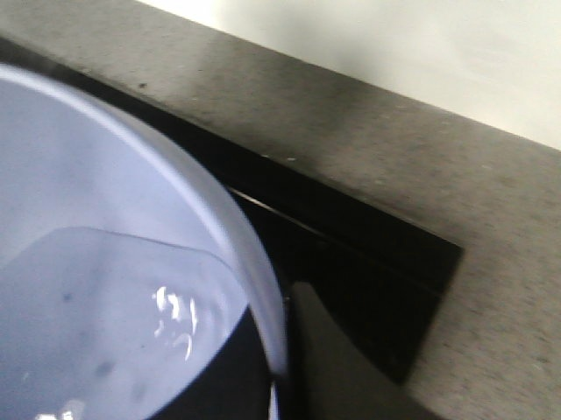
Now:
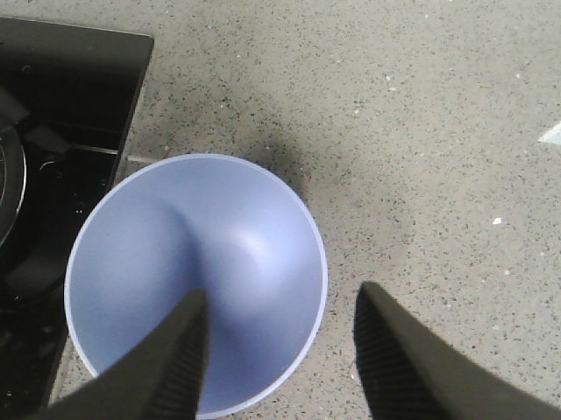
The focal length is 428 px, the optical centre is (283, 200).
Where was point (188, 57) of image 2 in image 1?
[499, 285]
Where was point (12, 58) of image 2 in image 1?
[305, 224]
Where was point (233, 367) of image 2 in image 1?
out of view
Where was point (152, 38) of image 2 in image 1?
[458, 248]
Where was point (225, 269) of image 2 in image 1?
out of view
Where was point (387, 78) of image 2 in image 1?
out of view
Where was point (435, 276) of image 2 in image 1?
out of view
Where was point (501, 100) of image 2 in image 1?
out of view
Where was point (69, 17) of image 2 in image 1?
[370, 191]
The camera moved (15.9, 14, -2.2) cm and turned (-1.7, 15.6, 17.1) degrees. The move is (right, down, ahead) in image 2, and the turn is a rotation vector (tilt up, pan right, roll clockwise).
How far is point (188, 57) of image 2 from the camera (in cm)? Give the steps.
Same point in image 1: (499, 285)
Lens distortion: small
Without the rotation = (499, 285) rotated by (1.7, -15.6, -17.1) degrees = (380, 220)
Parallax in x = 380 - 188 = 192 px
Pixels from centre = 380 - 283 = 97 px
Depth = (focal length * move right - pixels from centre * move ahead) / parallax = (428 * 15.9 - 97 * (-2.2)) / 192 = (6805.2 - (-213.4)) / 192 = 7018.6 / 192 = 36.6 cm
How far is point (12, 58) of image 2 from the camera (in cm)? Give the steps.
Same point in image 1: (305, 224)
Lens distortion: small
Without the rotation = (305, 224) rotated by (1.7, -15.6, -17.1) degrees = (193, 222)
Parallax in x = 193 - 12 = 181 px
Pixels from centre = 193 - 283 = -90 px
Depth = (focal length * move right - pixels from centre * move ahead) / parallax = (428 * 15.9 - (-90) * (-2.2)) / 181 = (6805.2 - 198) / 181 = 6607.2 / 181 = 36.5 cm
